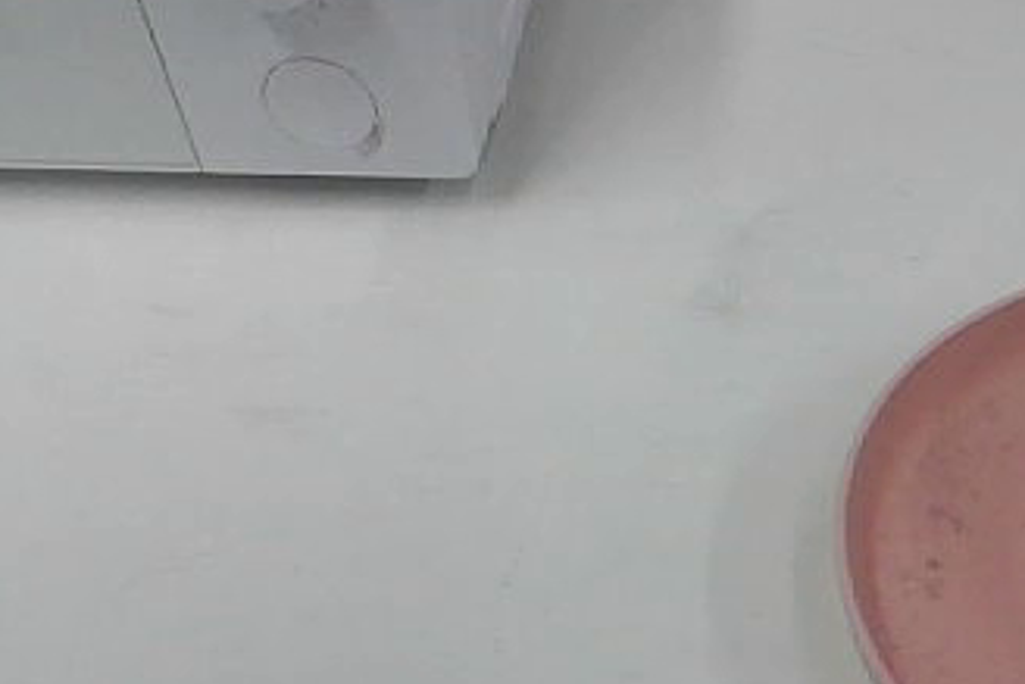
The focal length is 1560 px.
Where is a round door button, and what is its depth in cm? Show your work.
Pixel: (317, 101)
Endpoints: (267, 103), (376, 103)
Size in the image = 376 - 267 = 109 px
Real size ~ 3.5 cm
Depth = focal length * real size / size in the image = 1560 * 3.5 / 109 = 50.1 cm
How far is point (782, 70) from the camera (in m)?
0.583
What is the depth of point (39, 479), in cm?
46.0
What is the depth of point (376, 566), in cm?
43.6
